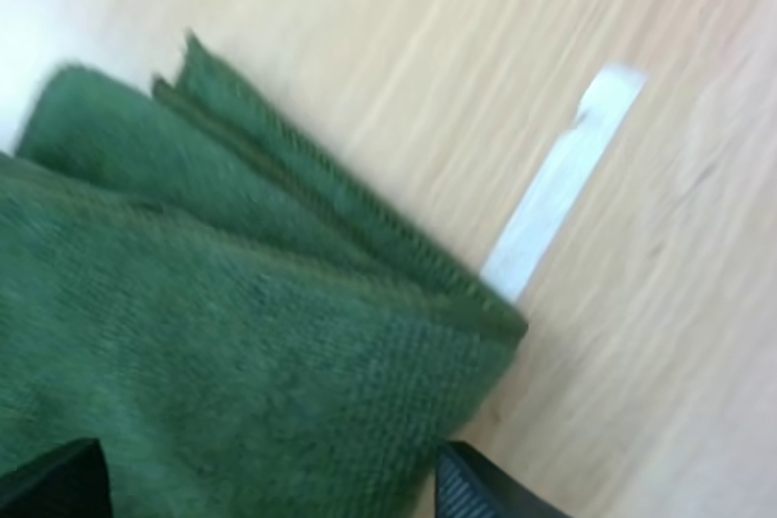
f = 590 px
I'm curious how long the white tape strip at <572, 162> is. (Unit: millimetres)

Around 53 millimetres

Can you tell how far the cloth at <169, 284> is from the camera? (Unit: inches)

Around 5.2 inches

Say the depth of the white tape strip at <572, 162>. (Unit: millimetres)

Around 123 millimetres

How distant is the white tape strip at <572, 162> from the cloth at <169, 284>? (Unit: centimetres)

Around 9.1 centimetres

